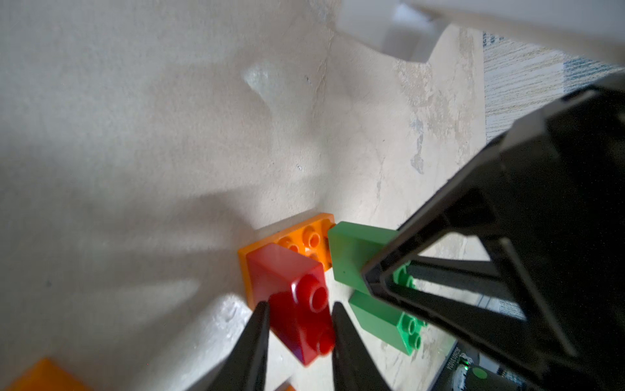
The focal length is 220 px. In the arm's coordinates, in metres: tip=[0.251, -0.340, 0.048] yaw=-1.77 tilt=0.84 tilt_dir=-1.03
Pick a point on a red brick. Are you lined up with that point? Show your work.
Red brick: at (287, 271)
Where the gripper would land if lowered vertically: (302, 313)
Gap right in the image ≈ -0.012 m
Gap up in the image ≈ 0.020 m
Image right, in the arm's axes = (cos(yaw), sin(yaw)) = (cos(-1.77), sin(-1.77)) = (-0.198, -0.980)
Image up, in the arm's axes = (-sin(yaw), cos(yaw)) = (0.980, -0.198)
Move = gap right · image right + gap up · image up = -0.012 · (-0.198, -0.980) + 0.020 · (0.980, -0.198) = (0.022, 0.008) m
Goal = tip + move = (0.251, -0.340) + (0.022, 0.008) = (0.273, -0.332) m
Length of the move = √(0.022² + 0.008²) = 0.023 m
Lined up (within 0.02 m)? 0.023 ≥ 0.02, so no
